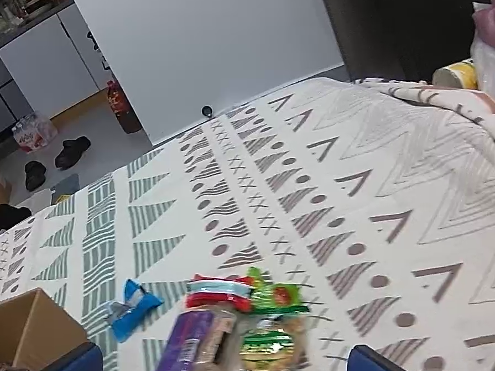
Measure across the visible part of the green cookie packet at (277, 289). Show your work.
Actual size ≈ 4.1 cm
Opposite edges: (252, 291), (299, 288)
Size in the image = √((299 − 252)² + (291 − 288)²) = 47 px
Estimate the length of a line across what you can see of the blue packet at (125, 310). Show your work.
Actual size ≈ 5.4 cm
Opposite edges: (110, 326), (145, 290)
Size in the image = √((145 − 110)² + (326 − 290)²) = 50 px
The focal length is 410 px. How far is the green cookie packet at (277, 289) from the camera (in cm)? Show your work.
Distance = focal length × actual size / size in the image = 410 × 4.1 / 47 = 35.8 cm
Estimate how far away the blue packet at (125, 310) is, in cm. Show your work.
Distance = focal length × actual size / size in the image = 410 × 5.4 / 50 = 44.3 cm
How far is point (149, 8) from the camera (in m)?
1.312
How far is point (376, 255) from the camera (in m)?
0.358
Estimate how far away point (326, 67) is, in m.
1.591
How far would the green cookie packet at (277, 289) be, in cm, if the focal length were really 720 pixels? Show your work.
Distance = focal length × actual size / size in the image = 720 × 4.1 / 47 = 62.8 cm
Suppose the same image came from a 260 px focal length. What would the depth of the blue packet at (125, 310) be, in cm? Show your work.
Distance = focal length × actual size / size in the image = 260 × 5.4 / 50 = 28.1 cm
